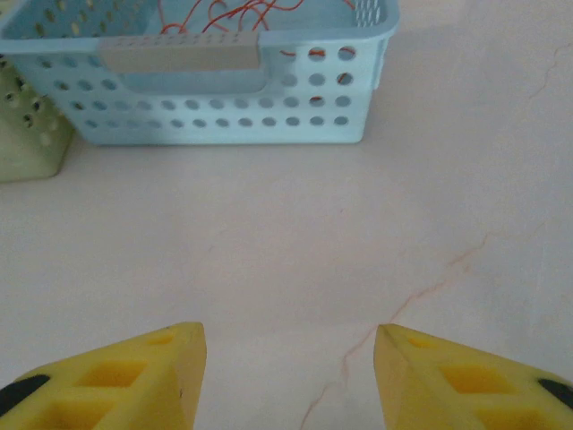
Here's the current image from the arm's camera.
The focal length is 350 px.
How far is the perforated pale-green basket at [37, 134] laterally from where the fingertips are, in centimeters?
Looks like 15.7 centimeters to the left.
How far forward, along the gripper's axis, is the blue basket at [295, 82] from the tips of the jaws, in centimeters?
That'd be 12.6 centimeters.
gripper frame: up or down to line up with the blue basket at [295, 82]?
It's up in the gripper's frame.
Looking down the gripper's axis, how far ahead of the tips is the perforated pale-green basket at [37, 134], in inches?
5.7 inches.
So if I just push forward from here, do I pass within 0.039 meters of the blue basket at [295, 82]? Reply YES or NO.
NO
